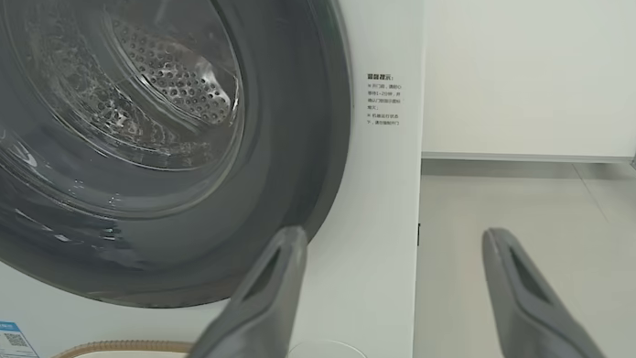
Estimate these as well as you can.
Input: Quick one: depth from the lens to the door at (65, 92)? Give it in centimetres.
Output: 48.6
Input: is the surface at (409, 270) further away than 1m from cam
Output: Nope.
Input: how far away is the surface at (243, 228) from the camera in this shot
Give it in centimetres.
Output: 42.9
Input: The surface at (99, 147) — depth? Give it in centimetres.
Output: 50.2
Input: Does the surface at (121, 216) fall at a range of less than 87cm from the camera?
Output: Yep.
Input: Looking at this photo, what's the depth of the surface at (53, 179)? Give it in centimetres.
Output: 49.5
